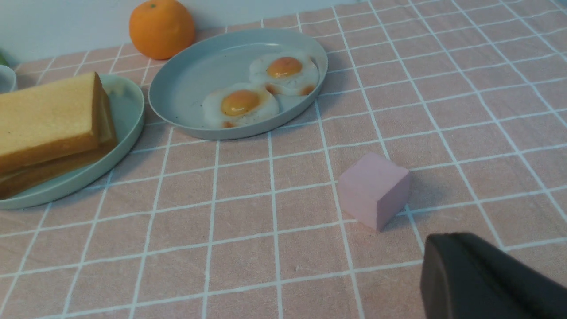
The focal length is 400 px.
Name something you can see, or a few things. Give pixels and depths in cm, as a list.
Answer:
- pink block (374, 190): 25.8 cm

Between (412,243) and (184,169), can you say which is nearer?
(412,243)

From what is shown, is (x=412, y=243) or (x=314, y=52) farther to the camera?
(x=314, y=52)

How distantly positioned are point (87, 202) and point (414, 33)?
38.4cm

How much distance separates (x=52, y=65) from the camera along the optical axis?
54.3 cm

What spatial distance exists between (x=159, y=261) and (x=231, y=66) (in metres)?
0.255

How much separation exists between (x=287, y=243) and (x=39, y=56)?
0.490 m

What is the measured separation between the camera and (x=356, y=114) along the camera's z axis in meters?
0.374

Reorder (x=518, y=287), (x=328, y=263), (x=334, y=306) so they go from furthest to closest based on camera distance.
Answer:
(x=328, y=263) > (x=334, y=306) > (x=518, y=287)

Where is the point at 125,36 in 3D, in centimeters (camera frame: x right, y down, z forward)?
(-22.7, -17.8, 55.1)

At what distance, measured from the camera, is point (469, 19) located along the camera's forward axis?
1.533 feet

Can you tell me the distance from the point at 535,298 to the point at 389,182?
7.08 inches

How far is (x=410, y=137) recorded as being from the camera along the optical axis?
1.119 ft

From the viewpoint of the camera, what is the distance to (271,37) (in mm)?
481

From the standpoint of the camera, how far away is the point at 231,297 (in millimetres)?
259

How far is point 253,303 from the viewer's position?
0.254 meters

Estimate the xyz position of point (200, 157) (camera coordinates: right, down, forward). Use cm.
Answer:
(-8.3, -0.8, 36.1)

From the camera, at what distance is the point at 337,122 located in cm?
37.0
